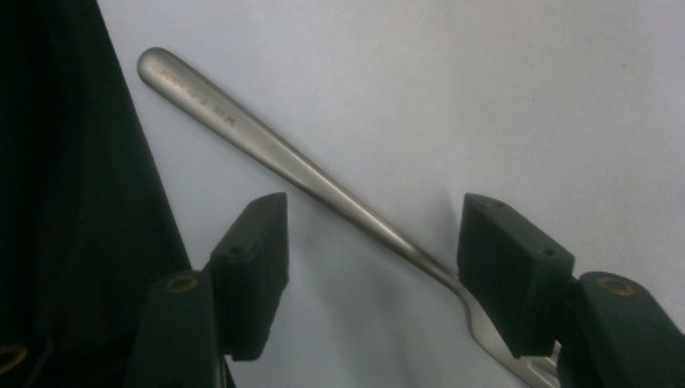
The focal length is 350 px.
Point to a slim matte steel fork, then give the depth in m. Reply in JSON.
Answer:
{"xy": [307, 173], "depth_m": 0.115}

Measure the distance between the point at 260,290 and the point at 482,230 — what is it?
5.2 cm

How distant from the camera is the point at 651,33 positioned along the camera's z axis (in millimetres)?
112

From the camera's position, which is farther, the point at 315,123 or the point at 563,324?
the point at 315,123

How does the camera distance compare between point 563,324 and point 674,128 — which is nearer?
point 563,324

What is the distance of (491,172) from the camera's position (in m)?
0.115

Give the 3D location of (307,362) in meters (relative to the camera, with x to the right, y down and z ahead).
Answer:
(-0.012, 0.057, 0.118)

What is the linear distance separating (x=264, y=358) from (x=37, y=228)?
90mm

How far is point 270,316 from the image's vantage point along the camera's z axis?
0.078m

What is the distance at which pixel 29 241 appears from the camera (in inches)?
4.73

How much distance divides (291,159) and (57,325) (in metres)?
0.101

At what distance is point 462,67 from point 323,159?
0.054 meters

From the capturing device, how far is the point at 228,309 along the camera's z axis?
6.8cm

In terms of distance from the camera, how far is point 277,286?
0.277 ft

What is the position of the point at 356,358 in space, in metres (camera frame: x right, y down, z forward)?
(0.005, 0.055, 0.118)

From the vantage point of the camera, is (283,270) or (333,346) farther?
(333,346)

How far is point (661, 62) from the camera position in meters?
0.112

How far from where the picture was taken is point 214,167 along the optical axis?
0.117 m
